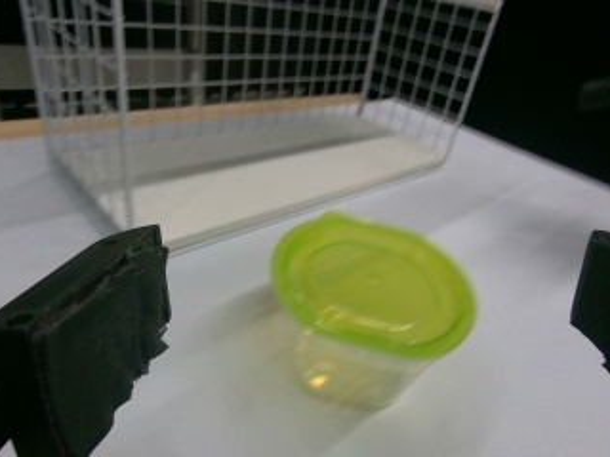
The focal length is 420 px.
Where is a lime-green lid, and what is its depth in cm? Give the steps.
Position in the image: (372, 288)
Opposite edges: (273, 255), (474, 315)
Size in pixels = √((474 − 273)² + (315 − 255)²) = 210 px
True size ≈ 10.3 cm
Depth = focal length × true size ÷ size in pixels = 420 × 10.3 ÷ 210 = 20.6 cm
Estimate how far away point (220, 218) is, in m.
0.316
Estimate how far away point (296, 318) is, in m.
0.174
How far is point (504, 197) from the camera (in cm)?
50.0
